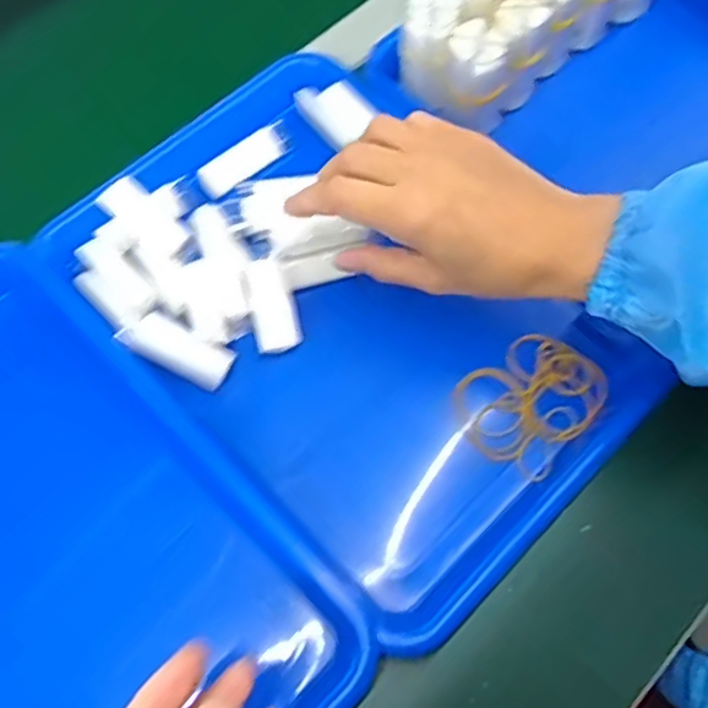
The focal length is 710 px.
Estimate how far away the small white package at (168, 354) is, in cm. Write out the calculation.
Edge pixels: (122, 327), (224, 381)
Actual size ≈ 6.7 cm
Size in the image = √((224 - 122)² + (381 - 327)²) = 115 px
Distance = focal length · actual size / size in the image = 710 · 6.7 / 115 = 41.4 cm
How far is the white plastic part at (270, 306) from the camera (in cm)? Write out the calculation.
Edge pixels: (261, 259), (281, 352)
Actual size ≈ 5.8 cm
Size in the image = √((281 - 261)² + (352 - 259)²) = 95 px
Distance = focal length · actual size / size in the image = 710 · 5.8 / 95 = 43.3 cm
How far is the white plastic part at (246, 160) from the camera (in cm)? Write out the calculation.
Edge pixels: (202, 187), (281, 136)
Actual size ≈ 6.3 cm
Size in the image = √((281 - 202)² + (187 - 136)²) = 94 px
Distance = focal length · actual size / size in the image = 710 · 6.3 / 94 = 47.6 cm
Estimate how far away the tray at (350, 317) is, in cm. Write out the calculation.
Edge pixels: (636, 88), (395, 653)
Actual size ≈ 37.3 cm
Size in the image = √((636 - 395)² + (653 - 88)²) = 614 px
Distance = focal length · actual size / size in the image = 710 · 37.3 / 614 = 43.1 cm
